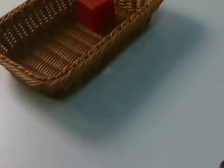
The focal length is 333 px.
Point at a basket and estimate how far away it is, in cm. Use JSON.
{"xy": [22, 70], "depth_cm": 48.7}
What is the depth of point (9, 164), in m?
0.457
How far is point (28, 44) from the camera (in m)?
0.607
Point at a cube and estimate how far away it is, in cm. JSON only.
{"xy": [96, 7], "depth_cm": 58.6}
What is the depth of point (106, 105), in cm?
51.0
